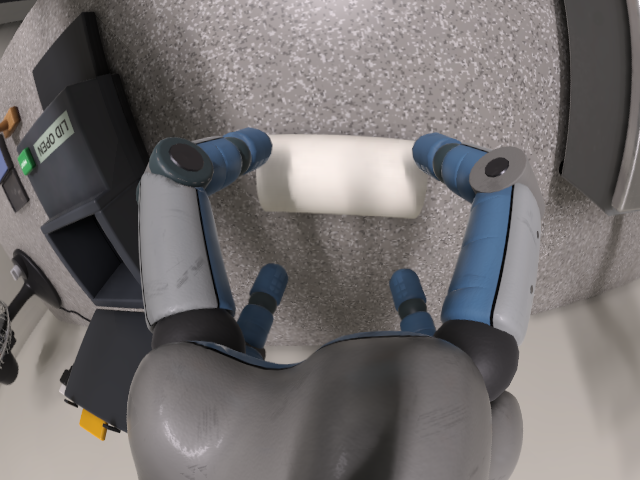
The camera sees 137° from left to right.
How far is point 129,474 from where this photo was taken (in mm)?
226

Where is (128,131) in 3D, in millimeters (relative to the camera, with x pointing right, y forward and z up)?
(-182, 194, 103)

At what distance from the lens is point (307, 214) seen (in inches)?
10.09

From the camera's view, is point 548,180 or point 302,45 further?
point 548,180

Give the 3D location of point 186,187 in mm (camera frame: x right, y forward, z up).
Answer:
(-36, 66, 14)

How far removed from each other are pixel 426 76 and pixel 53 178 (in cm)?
35.6

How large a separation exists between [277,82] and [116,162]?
15.7cm

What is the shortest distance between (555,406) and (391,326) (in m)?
0.276

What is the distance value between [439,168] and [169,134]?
23.4 centimetres

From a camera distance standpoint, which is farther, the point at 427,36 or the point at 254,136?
the point at 427,36

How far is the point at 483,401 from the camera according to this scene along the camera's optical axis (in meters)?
0.029

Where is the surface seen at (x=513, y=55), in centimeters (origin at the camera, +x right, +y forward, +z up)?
(16.0, 14.3, 15.2)

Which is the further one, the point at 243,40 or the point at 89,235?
the point at 89,235

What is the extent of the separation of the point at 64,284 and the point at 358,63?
70.6cm

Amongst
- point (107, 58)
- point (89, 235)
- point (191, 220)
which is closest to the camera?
point (191, 220)

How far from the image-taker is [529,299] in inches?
1.87

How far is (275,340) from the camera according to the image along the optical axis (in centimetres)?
39.9

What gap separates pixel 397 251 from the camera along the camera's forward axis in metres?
0.273

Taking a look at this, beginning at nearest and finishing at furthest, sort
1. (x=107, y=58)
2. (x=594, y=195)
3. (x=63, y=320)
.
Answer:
(x=594, y=195)
(x=107, y=58)
(x=63, y=320)

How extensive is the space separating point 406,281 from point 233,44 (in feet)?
0.722

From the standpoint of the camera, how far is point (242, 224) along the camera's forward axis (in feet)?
0.885

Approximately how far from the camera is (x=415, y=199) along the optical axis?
17.1 cm

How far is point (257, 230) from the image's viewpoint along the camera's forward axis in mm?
273
